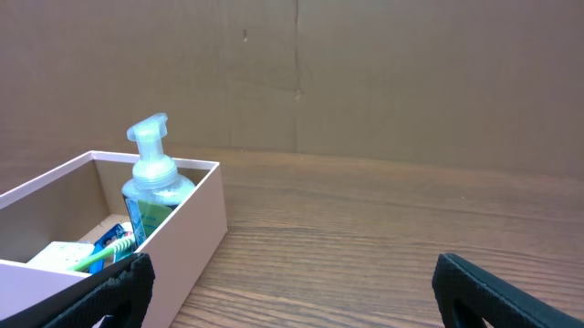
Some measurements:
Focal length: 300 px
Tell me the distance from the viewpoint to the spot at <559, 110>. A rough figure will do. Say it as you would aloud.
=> Fifty centimetres.
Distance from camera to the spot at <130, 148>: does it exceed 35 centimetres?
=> Yes.
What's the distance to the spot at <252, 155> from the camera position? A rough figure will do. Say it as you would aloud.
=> Sixty-three centimetres.
